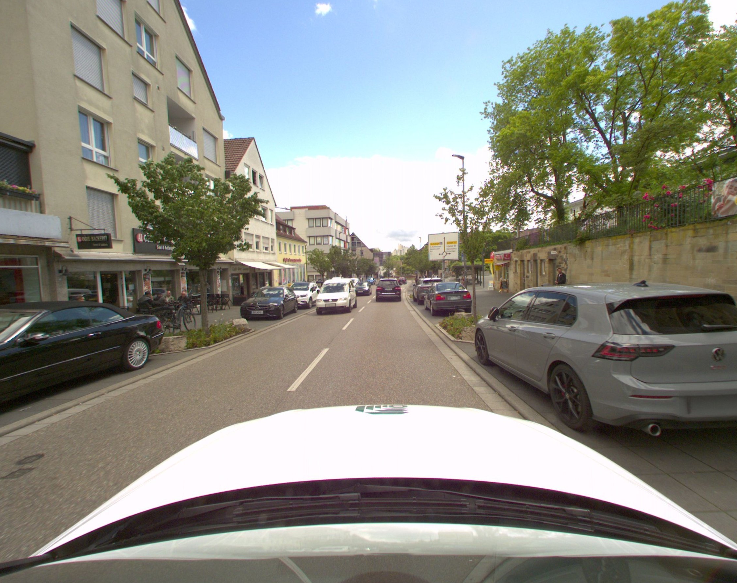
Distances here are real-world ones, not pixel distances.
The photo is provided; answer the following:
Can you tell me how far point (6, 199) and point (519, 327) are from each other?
44.7ft

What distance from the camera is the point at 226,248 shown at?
9.33 metres

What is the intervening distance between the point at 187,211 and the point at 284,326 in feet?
17.0

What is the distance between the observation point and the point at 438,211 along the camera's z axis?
1004cm

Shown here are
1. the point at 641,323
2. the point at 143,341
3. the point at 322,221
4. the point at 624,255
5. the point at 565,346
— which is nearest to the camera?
the point at 641,323

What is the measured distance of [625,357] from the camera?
260 cm

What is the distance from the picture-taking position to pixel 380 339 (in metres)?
8.58

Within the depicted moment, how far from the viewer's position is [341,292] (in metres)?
16.8

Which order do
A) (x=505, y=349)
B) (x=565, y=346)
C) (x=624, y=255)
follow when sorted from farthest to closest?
1. (x=624, y=255)
2. (x=505, y=349)
3. (x=565, y=346)

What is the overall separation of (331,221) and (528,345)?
65437mm

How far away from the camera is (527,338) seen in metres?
4.04

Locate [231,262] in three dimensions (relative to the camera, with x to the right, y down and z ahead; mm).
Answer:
(-9346, -1936, 21935)

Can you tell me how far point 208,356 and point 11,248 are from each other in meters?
7.29

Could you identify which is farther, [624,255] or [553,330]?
[624,255]

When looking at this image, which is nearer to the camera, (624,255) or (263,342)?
(263,342)

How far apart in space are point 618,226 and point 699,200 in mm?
2964

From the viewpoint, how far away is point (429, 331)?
9.97 m

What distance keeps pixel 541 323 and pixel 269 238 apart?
91.6ft

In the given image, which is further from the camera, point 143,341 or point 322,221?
point 322,221

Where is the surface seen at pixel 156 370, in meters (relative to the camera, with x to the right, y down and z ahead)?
(-4.15, 1.52, 6.40)

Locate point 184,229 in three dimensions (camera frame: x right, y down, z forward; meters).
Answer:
(-5.60, -1.88, 9.84)

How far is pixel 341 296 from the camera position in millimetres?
16335

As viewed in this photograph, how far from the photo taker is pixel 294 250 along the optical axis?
48.3 meters
